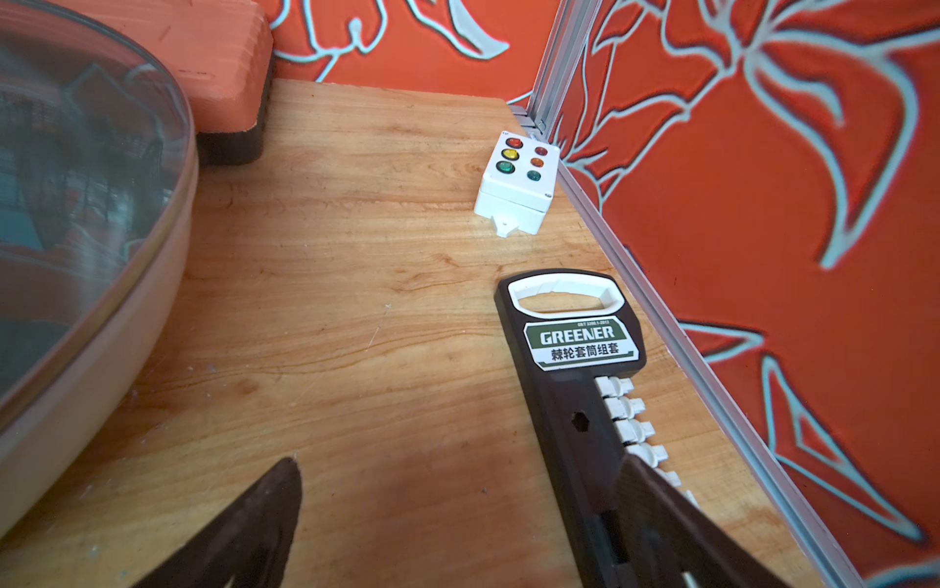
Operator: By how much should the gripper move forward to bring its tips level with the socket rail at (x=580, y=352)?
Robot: 9.9 cm.
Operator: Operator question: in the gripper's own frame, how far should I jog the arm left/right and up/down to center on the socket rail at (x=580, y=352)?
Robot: Right by 7.2 cm; down by 3.4 cm.
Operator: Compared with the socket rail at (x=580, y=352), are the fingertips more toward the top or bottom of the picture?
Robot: Bottom.
